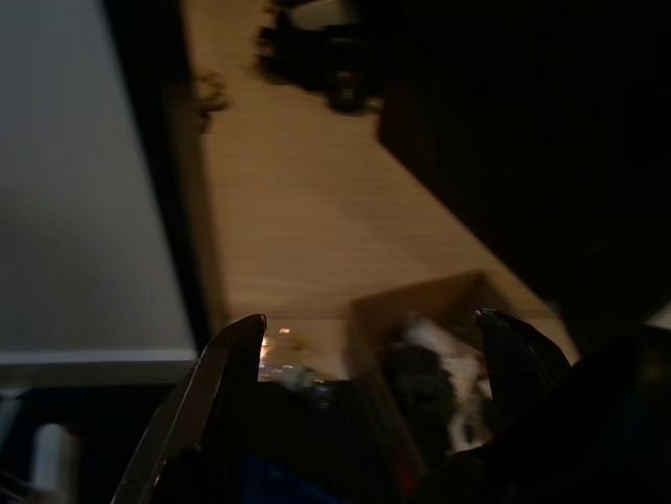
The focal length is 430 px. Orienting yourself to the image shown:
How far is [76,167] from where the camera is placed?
48.5cm

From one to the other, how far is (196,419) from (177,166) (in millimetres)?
476

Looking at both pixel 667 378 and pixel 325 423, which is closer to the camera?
pixel 667 378

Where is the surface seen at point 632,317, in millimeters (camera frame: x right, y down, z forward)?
(635, 139, 901)

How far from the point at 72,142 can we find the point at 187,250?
0.654 ft

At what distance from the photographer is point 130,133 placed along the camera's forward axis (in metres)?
0.459

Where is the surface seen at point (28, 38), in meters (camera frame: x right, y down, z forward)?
(-0.278, -0.194, 0.381)

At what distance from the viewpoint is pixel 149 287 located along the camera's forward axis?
2.153ft

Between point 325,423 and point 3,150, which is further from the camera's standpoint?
point 325,423

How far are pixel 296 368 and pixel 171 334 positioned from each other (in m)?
0.274

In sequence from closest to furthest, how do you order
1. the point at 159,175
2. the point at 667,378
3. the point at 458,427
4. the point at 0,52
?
the point at 667,378 < the point at 0,52 < the point at 159,175 < the point at 458,427

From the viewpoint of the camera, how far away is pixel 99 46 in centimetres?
39.1

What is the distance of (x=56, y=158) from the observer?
47.4 cm

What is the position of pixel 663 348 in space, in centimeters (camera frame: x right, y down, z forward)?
(6.4, 1.9, 8.3)

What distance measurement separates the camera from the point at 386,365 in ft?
2.645

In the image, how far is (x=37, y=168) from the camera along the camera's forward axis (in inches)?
18.97

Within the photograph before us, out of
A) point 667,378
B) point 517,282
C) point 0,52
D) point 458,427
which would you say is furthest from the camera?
point 517,282

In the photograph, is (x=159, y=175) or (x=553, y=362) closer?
(x=553, y=362)

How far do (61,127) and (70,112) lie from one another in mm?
25

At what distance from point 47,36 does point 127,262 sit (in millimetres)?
313

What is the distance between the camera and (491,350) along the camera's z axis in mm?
114

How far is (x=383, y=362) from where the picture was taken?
80.8 cm
